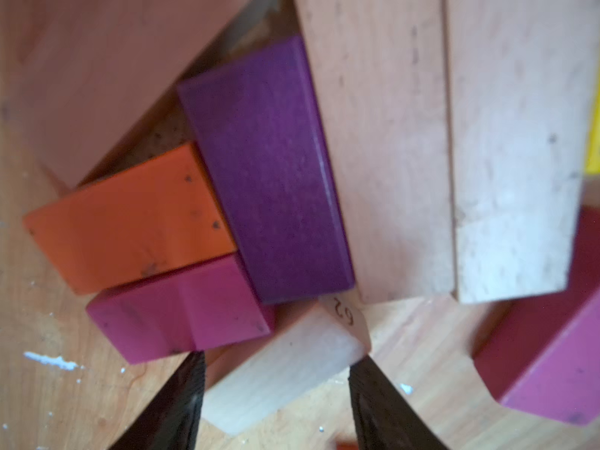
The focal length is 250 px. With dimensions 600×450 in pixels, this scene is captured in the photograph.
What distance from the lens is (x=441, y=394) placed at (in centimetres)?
11.1

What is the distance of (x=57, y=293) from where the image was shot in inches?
3.97

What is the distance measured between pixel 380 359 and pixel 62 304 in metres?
0.14

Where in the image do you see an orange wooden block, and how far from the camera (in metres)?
[129, 218], 0.067 metres

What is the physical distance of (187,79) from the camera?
58 millimetres

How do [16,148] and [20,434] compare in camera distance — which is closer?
[16,148]

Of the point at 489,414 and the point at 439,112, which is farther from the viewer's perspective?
the point at 489,414

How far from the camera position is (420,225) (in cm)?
6.5

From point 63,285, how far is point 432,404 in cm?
16.4

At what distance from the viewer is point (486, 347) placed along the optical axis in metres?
0.10

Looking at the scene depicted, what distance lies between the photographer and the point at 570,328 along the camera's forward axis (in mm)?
76

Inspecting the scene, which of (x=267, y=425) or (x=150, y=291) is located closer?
(x=150, y=291)

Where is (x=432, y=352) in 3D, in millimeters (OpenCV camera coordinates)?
(50, 45, 102)

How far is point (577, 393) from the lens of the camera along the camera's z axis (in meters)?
0.09

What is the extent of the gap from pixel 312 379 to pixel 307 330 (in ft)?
0.07

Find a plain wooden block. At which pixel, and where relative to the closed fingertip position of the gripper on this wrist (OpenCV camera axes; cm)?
(276, 371), offset (-0.1, -0.3, -1.0)

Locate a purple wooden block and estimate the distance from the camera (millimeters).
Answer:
(265, 168), 60 millimeters

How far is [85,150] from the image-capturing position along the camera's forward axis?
0.06 meters

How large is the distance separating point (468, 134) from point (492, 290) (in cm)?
4.1

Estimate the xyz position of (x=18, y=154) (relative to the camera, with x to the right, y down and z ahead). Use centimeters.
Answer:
(-9.5, -2.2, 7.7)
